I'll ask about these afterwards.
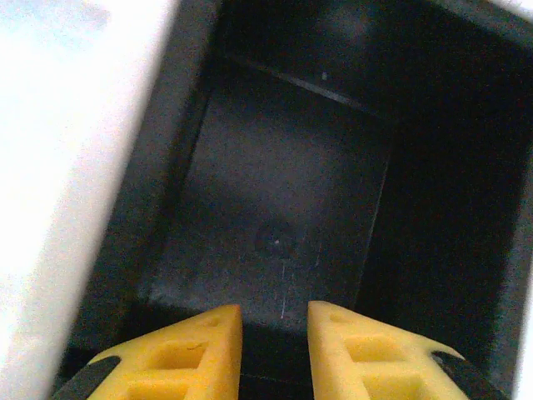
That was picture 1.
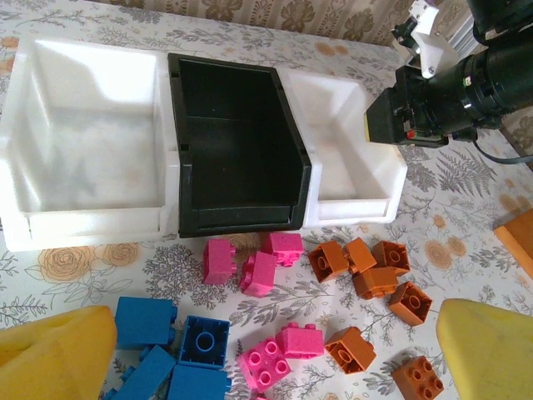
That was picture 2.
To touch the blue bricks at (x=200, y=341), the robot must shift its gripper 2.1 in to the left, 4.8 in down and 3.8 in forward.
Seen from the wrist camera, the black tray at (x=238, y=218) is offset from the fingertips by 1.2 in to the left.
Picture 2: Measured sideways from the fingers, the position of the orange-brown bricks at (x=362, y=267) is 3.6 in to the right.
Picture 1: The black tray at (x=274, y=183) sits 2.9 in from the gripper's fingertips.
